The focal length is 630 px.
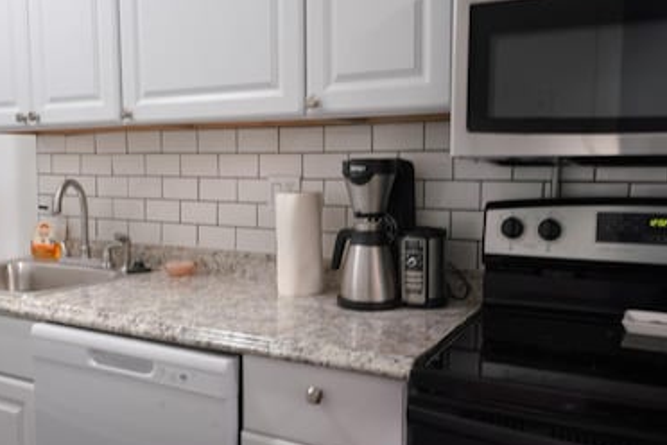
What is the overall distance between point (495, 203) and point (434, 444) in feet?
2.03

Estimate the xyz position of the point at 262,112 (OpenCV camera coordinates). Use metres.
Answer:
(-0.18, -0.28, 1.60)

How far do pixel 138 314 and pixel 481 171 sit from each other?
0.95 m

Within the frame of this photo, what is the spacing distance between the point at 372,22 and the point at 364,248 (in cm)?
53

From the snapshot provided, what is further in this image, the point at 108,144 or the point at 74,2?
the point at 108,144

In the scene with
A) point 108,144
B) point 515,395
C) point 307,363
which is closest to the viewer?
point 515,395

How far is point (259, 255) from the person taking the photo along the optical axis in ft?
6.53

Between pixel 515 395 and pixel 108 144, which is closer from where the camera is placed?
pixel 515 395

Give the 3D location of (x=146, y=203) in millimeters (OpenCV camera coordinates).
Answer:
(-669, -67, 2196)

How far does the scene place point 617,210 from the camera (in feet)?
4.53

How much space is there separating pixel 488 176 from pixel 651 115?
550 mm

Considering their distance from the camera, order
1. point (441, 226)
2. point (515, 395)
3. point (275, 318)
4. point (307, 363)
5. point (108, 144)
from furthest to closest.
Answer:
1. point (108, 144)
2. point (441, 226)
3. point (275, 318)
4. point (307, 363)
5. point (515, 395)

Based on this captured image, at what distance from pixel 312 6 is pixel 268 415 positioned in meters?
0.95

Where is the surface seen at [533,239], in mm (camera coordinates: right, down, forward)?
(446, 38, 1438)

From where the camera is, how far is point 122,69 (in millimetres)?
1784

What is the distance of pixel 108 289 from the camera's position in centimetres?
173

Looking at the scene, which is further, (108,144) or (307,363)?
(108,144)

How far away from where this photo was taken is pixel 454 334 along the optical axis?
51.2 inches

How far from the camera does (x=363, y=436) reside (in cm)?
116

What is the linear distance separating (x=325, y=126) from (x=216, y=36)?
0.42m

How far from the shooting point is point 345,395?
3.84ft

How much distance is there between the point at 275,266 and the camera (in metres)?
1.94

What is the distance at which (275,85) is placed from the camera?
1.59 m
